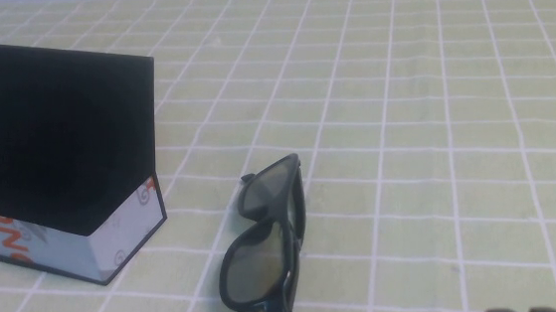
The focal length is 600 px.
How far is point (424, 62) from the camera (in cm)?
55.8
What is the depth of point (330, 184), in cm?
41.9
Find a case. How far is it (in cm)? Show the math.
Position in the image: (64, 144)
Edge pixels: (73, 51), (73, 277)
Span in the image = 277 - 51 = 226 px
True span: about 13.7 cm
Depth = focal length * true span / span in the image = 600 * 13.7 / 226 = 36.4 cm
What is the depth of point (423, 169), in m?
0.43
